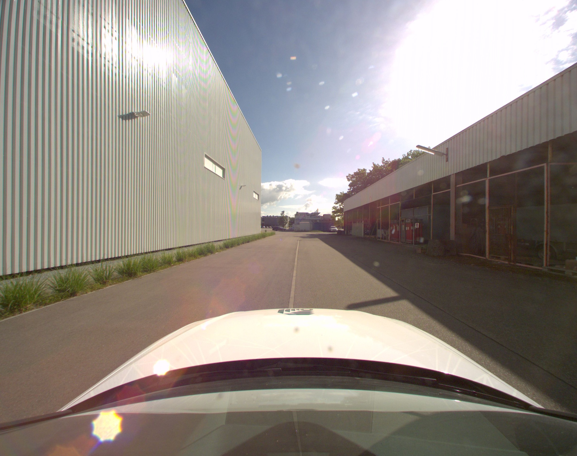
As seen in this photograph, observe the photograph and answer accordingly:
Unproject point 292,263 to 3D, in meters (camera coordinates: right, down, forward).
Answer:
(-0.02, 1.52, 9.14)

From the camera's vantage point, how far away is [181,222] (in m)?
12.7

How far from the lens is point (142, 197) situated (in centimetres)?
948

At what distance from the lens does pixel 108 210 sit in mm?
7897

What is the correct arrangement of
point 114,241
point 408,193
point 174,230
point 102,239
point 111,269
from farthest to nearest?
point 408,193
point 174,230
point 114,241
point 102,239
point 111,269

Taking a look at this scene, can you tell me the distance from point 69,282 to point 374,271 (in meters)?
7.67

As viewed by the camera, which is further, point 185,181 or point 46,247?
point 185,181

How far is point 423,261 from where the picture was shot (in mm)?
8688

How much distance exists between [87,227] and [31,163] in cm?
223

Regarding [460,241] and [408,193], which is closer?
[460,241]

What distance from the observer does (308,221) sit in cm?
7142

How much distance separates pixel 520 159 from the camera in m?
12.4

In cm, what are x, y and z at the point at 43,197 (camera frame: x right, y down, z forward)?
(-678, -77, 589)

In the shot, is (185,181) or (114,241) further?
(185,181)

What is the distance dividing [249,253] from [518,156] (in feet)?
52.0

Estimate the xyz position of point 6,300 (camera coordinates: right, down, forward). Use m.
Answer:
(-4.60, 1.17, 3.47)

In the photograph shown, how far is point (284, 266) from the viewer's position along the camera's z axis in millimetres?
8384

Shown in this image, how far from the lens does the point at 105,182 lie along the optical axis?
772 cm

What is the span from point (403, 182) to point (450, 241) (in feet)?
21.5

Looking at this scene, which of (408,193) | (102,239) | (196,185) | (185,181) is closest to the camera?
(102,239)

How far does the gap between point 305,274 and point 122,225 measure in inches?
293

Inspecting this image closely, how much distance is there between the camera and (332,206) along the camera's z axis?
4717 centimetres

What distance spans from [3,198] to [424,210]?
66.8 ft
